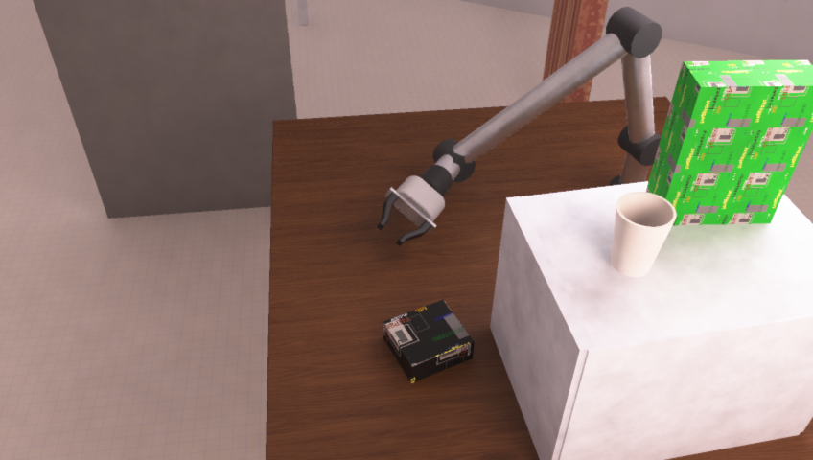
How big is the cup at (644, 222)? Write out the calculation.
True span ≈ 9.9 cm
Edges: (639, 276), (647, 193)
Span in the image = √((647 − 639)² + (276 − 193)²) = 83 px
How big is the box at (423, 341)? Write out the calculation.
True span ≈ 11.2 cm
Edges: (393, 354), (461, 326)
Span in the image = √((461 − 393)² + (354 − 326)²) = 74 px
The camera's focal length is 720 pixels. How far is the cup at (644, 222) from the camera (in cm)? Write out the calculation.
Distance from the camera = focal length × true span / span in the image = 720 × 9.9 / 83 = 85.9 cm
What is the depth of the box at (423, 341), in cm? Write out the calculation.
Distance from the camera = focal length × true span / span in the image = 720 × 11.2 / 74 = 109.0 cm
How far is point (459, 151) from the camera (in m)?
1.34
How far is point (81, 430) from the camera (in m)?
1.77
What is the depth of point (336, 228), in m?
1.33
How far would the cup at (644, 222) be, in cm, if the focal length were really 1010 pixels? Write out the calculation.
Distance from the camera = focal length × true span / span in the image = 1010 × 9.9 / 83 = 120.5 cm
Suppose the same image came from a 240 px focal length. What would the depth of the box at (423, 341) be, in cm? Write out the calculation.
Distance from the camera = focal length × true span / span in the image = 240 × 11.2 / 74 = 36.3 cm
